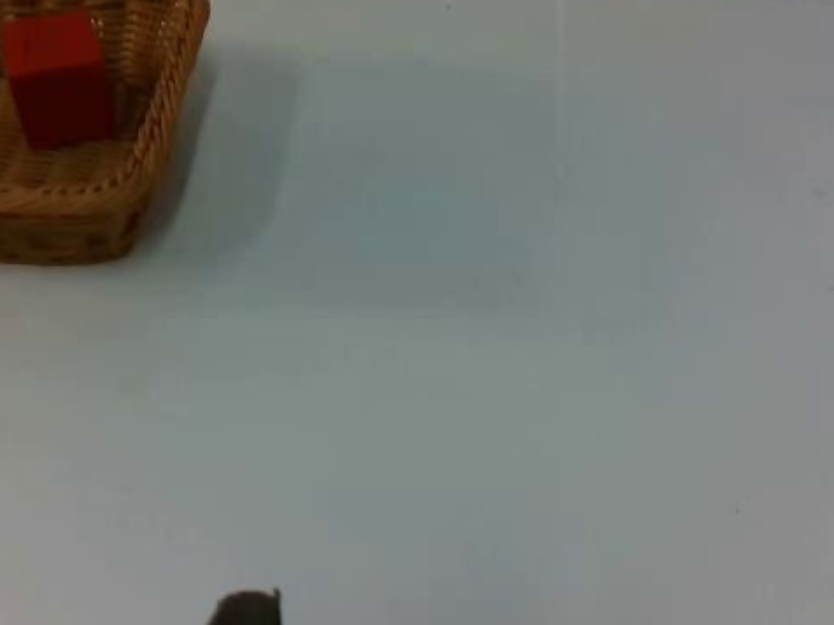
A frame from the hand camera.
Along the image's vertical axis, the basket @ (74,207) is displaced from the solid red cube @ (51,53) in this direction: down.
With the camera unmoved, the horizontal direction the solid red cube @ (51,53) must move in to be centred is right.
